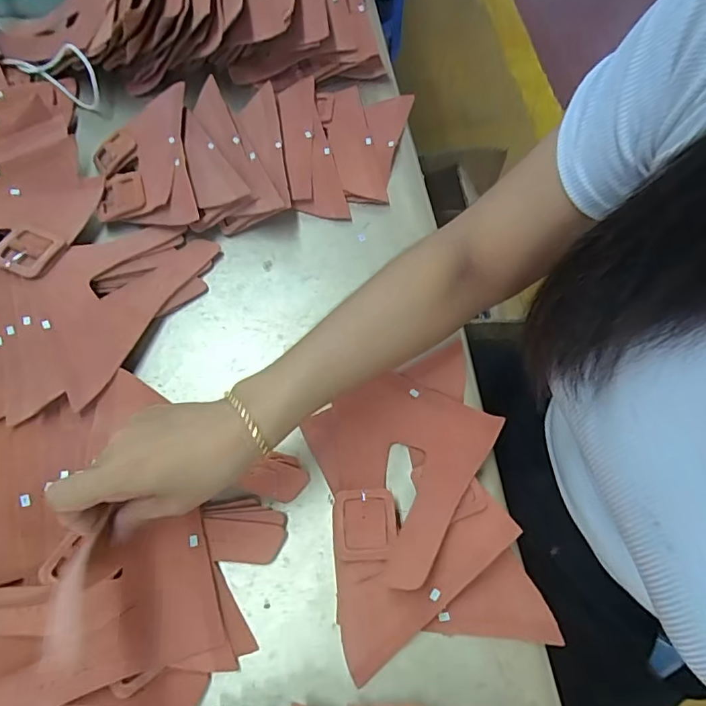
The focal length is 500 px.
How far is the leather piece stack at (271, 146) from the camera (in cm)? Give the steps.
Edge pixels: (94, 154), (394, 160)
Real span: about 32.4 cm
Span in pixels = sqrt((394 - 94)^2 + (160 - 154)^2) = 300 px
Depth = focal length * real span / span in pixels = 500 * 32.4 / 300 = 54.0 cm
